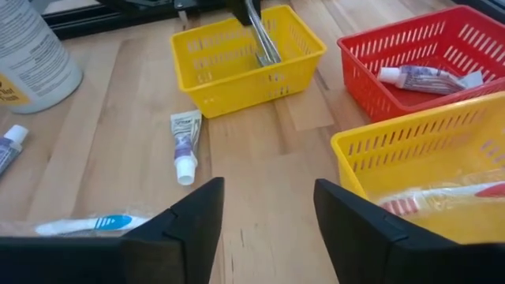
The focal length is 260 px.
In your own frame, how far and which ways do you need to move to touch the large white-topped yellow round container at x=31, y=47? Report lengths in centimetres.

26.7 centimetres left; 5.6 centimetres up; 22.3 centimetres forward

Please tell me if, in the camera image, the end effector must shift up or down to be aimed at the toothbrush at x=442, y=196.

Down

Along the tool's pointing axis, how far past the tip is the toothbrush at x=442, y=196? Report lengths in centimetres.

About 6.4 centimetres

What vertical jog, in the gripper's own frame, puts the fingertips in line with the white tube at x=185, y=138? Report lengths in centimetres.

3.0 centimetres down

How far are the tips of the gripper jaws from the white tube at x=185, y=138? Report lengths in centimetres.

About 16.6 centimetres

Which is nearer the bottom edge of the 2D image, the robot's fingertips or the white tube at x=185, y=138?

The robot's fingertips

